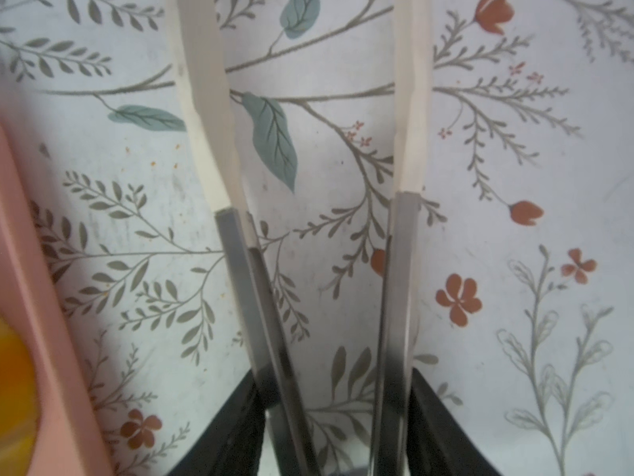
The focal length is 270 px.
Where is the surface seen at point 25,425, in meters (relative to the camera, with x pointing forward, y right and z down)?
(0.102, -0.102, 0.062)

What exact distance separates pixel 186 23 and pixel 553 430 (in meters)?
0.204

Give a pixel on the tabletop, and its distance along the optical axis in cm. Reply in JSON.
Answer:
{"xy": [533, 166], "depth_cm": 9.6}

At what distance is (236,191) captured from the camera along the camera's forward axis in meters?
0.106

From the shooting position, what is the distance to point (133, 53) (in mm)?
112

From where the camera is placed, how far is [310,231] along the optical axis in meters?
0.103

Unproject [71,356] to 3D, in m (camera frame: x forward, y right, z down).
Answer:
(0.101, -0.086, 0.039)

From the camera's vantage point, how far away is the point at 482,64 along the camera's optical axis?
99 millimetres

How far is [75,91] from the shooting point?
4.48 inches

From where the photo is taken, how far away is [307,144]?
4.11 inches

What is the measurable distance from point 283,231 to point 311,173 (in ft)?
0.078

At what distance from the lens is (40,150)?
114 mm

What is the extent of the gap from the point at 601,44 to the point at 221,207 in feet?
0.526

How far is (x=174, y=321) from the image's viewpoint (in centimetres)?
10.6
